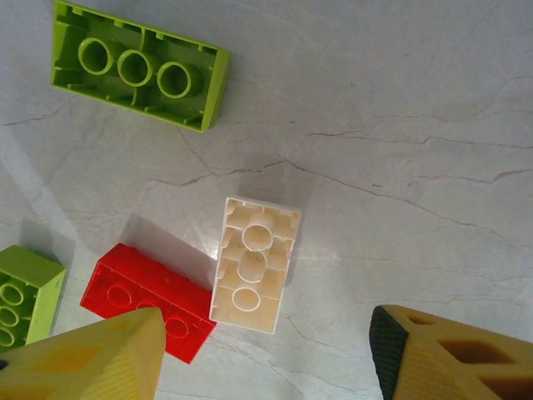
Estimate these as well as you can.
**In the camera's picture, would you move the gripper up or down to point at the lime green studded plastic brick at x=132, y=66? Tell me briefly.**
Up, in the camera frame.

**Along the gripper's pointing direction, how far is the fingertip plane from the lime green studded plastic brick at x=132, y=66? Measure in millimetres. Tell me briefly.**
Approximately 70mm.

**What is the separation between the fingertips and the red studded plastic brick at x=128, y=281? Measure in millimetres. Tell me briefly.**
I estimate 94mm.

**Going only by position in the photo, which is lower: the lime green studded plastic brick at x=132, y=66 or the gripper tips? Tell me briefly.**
In the photo, the gripper tips appear lower than the lime green studded plastic brick at x=132, y=66.

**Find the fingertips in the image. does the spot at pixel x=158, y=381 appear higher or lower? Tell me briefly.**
In the image, the spot at pixel x=158, y=381 appears lower than the fingertips.

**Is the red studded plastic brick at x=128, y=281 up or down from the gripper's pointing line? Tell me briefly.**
The gripper should go down.

